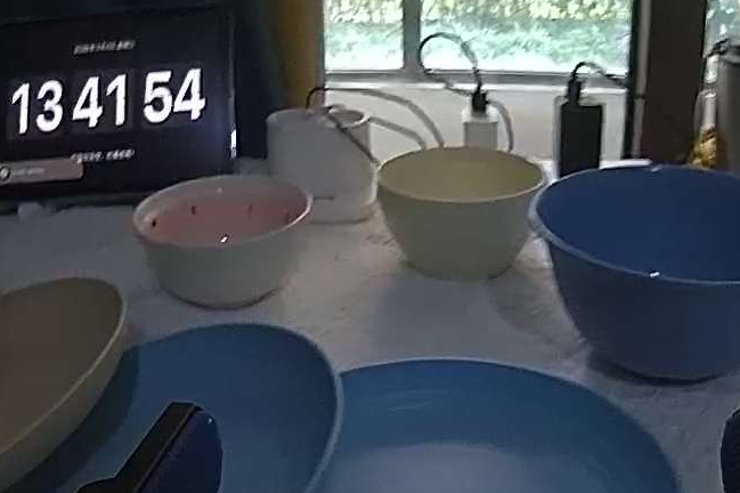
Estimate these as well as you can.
Input: Measured from the camera's view, what's the offset of the blue plate at (241, 414) from the cream bowl at (463, 209) in left/right, up/down and forward/back? [centimeters] Positive means right and down and forward. Format: JSON
Output: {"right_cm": -9.4, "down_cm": 8.8, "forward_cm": -15.7}
Input: I'm curious, is the cream bowl at (463, 209) narrower than 20 centimetres? Format: JSON
Output: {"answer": true}
